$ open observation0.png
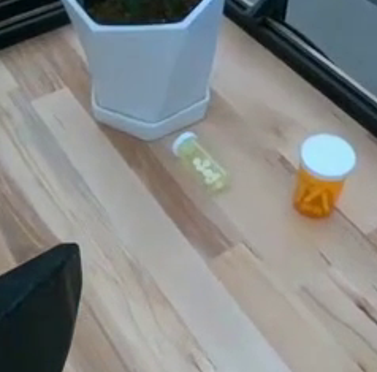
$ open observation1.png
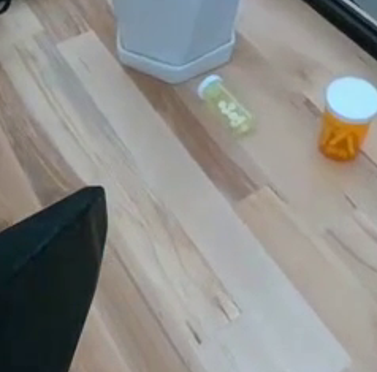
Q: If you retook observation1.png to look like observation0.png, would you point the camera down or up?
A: Up.
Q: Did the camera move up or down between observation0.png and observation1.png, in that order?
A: Down.
